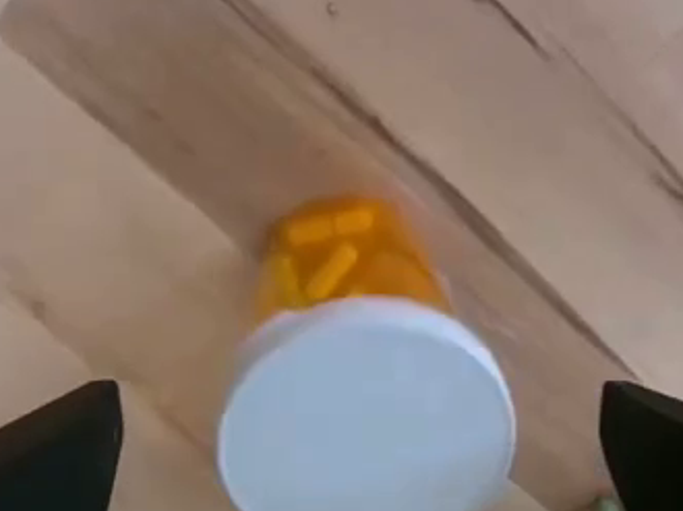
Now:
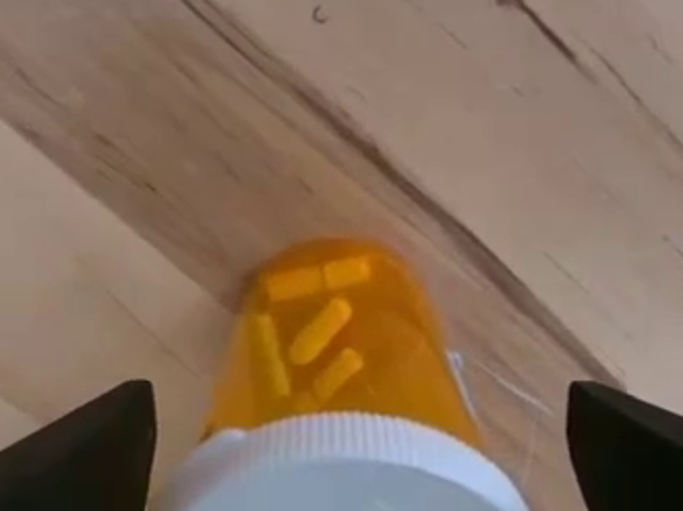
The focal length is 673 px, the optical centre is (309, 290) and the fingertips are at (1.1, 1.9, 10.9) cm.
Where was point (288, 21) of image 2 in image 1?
[306, 13]
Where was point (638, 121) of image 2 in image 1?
[588, 94]
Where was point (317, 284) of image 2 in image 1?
[329, 232]
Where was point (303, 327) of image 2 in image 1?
[318, 268]
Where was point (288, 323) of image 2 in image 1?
[305, 264]
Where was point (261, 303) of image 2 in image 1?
[282, 248]
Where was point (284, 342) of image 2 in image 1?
[303, 280]
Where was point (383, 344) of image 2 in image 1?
[385, 280]
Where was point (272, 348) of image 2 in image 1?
[292, 285]
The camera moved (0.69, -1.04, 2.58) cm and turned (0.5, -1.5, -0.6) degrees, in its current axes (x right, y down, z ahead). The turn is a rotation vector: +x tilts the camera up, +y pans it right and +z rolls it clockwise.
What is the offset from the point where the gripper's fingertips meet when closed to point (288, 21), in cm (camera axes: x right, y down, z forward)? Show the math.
Same point in image 1: (306, 13)
Lens distortion: small
Corrected for the turn = (306, 13) rotated by (-0.5, 1.5, 0.6) degrees = (326, 20)
Shift in x = 326 − 288 = 38 px
Pixels from centre = 326 − 309 = 17 px
Depth = (focal length × move right − pixels from centre × move ahead) / shift = (673 × 0.69 − 17 × 2.58) / 38 = (464.37 − 43.86) / 38 = 420.51 / 38 = 11.1 cm
Right of the camera = (x − centre x) × depth / focal length = (288 − 309) × 11.1 / 673 = -0.3 cm
Down from the camera = (y − centre y) × depth / focal length = (21 − 290) × 11.1 / 673 = -4.4 cm
Offset = (right, down, depth) − fingertips = (-0.3, -4.4, 11.1) − (1.1, 1.9, 10.9) = (-1.4, -6.3, 0.2) cm
If I closed now, would that point be between the fingertips? no
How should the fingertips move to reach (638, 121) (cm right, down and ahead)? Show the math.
Same point in image 1: (588, 94)
Lens distortion: small
Corrected for the turn = (588, 94) rotated by (-0.5, 1.5, 0.6) degrees = (610, 101)
Shift in x = 610 − 638 = -28 px
Pixels from centre = 610 − 309 = 301 px
Depth = (focal length × move right − pixels from centre × move ahead) / shift = (673 × 0.69 − 301 × 2.58) / (-28) = (464.37 − 776.58) / (-28) = -312.21 / (-28) = 11.2 cm
Right of the camera = (x − centre x) × depth / focal length = (638 − 309) × 11.2 / 673 = 5.5 cm
Down from the camera = (y − centre y) × depth / focal length = (121 − 290) × 11.2 / 673 = -2.8 cm
Offset = (right, down, depth) − fingertips = (5.5, -2.8, 11.2) − (1.1, 1.9, 10.9) = (4.4, -4.7, 0.3) cm
If I closed now, would that point be between the fingertips? no
